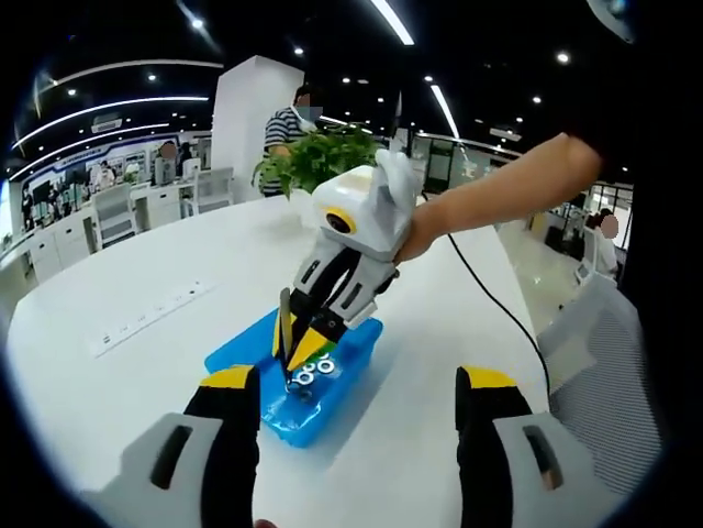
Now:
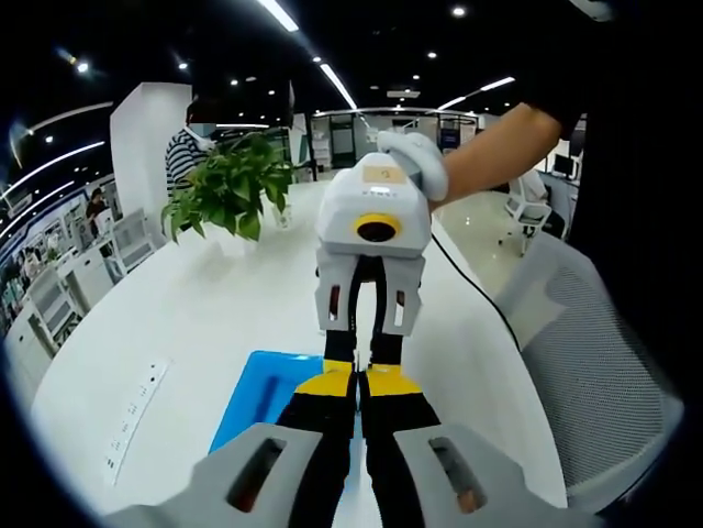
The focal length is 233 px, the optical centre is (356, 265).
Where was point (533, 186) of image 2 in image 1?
[605, 257]
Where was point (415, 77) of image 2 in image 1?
[519, 120]
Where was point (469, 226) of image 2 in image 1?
[538, 286]
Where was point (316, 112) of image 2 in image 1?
[420, 132]
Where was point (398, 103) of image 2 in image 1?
[499, 143]
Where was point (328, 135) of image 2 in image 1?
[427, 158]
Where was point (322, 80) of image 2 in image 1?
[430, 101]
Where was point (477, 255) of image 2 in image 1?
[535, 314]
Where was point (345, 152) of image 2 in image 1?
[439, 178]
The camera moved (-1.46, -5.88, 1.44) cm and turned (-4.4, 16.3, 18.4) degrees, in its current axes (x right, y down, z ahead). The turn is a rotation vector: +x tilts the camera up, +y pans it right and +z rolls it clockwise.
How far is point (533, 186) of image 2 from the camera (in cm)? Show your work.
In image 1: (605, 257)
Lens distortion: too large to triangulate
Depth ≈ 164.5 cm
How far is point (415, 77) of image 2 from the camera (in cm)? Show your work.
In image 1: (519, 120)
Lens distortion: too large to triangulate
Depth ≈ 357.5 cm
